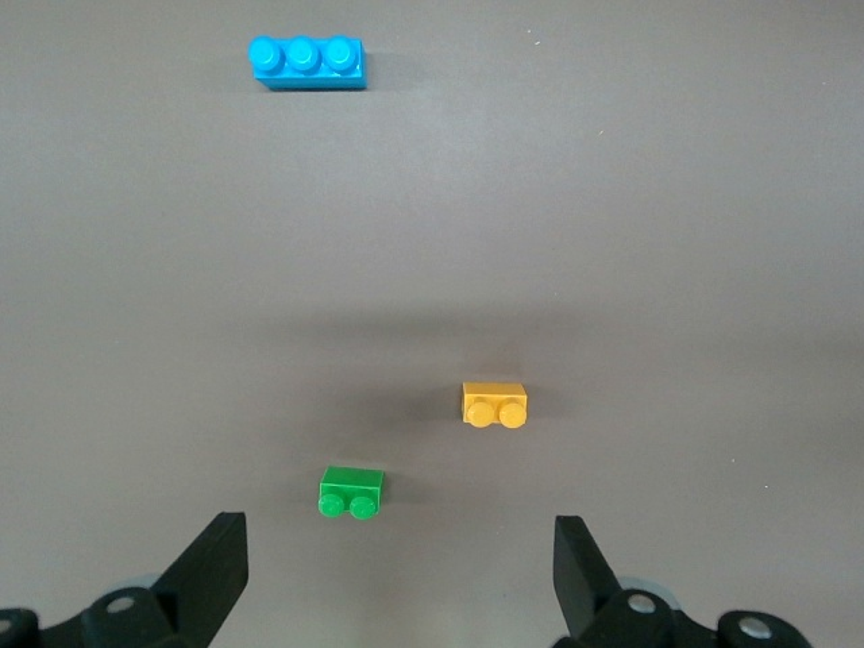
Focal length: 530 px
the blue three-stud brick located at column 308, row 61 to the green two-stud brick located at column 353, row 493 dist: 41.1 centimetres
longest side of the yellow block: 6.4 centimetres
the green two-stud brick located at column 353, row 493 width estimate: 6.6 centimetres
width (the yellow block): 4.2 centimetres
